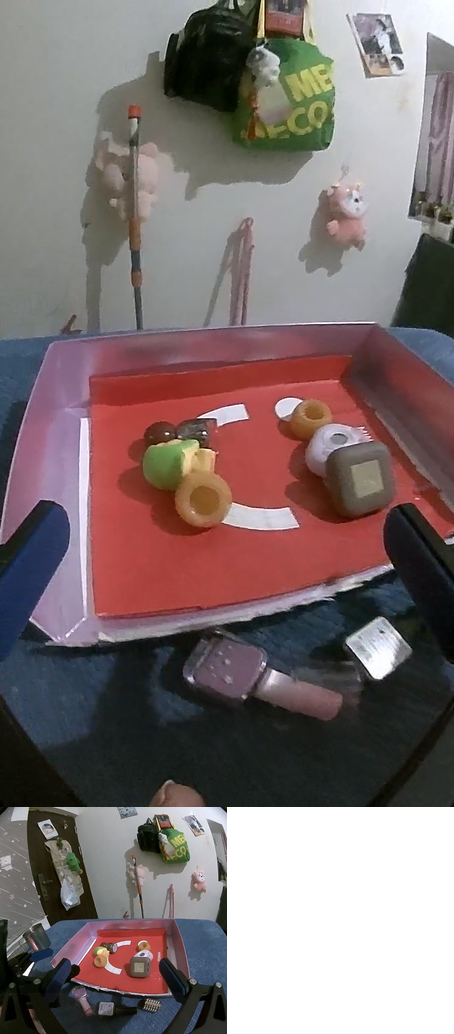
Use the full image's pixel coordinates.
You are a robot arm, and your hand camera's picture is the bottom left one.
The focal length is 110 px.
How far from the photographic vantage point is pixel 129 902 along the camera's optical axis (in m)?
1.38

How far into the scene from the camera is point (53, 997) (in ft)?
0.19

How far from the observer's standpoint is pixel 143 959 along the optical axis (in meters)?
0.23

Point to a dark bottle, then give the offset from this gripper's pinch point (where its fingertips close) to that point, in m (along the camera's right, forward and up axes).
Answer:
(116,1008), offset (0.002, 0.026, -0.121)

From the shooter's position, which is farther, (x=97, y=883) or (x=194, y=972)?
(x=97, y=883)

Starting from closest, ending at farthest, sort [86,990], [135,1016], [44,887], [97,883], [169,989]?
[135,1016]
[169,989]
[86,990]
[44,887]
[97,883]

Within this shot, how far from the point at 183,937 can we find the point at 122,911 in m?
1.19

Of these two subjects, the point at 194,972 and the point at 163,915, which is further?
the point at 163,915

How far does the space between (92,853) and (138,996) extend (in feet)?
4.93

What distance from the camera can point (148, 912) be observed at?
1350 millimetres

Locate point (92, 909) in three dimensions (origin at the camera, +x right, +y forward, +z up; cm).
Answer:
(-30.6, 150.1, 16.2)

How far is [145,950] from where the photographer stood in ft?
0.89

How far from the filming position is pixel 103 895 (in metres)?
1.46

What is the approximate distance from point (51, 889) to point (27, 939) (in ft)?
2.12

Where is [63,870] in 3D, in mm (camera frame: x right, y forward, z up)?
(-511, 931, 517)

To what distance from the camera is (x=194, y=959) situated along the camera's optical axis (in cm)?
21.6

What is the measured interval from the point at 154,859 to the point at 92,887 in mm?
905

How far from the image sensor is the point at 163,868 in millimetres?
1022
